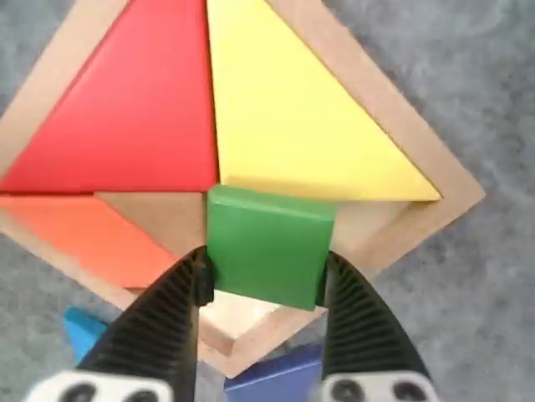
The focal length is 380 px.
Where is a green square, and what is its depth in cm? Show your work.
Pixel: (266, 246)
Edge pixels: (207, 238), (325, 257)
Size in the image = √((325 − 207)² + (257 − 238)²) = 120 px
True size ≈ 3.6 cm
Distance = focal length × true size / size in the image = 380 × 3.6 / 120 = 11.4 cm
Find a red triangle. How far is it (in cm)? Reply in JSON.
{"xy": [126, 117], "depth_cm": 11.1}
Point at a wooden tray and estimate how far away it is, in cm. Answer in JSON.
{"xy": [451, 197], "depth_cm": 12.3}
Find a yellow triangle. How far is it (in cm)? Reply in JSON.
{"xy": [292, 117], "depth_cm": 11.2}
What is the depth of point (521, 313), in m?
0.158
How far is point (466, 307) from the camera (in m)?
0.156
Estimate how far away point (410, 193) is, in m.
0.122
